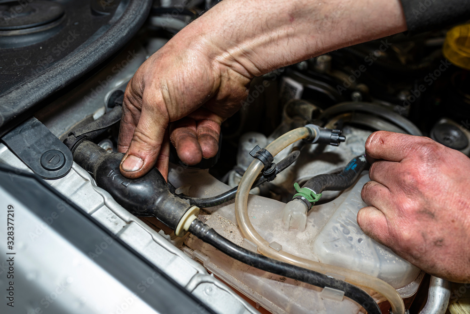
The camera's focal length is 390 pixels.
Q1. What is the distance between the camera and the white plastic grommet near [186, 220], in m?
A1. About 0.312 m from the camera.

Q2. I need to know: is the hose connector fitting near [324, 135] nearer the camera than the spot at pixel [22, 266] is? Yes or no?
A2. no

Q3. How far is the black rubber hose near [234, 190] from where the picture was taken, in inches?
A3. Approximately 14.1 in.

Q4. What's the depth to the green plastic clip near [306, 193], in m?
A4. Maybe 0.355 m.

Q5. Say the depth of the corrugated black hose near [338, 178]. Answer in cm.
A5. It's roughly 37.6 cm from the lens.

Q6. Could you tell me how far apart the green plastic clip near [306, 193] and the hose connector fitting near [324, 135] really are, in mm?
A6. Best guess: 87 mm.

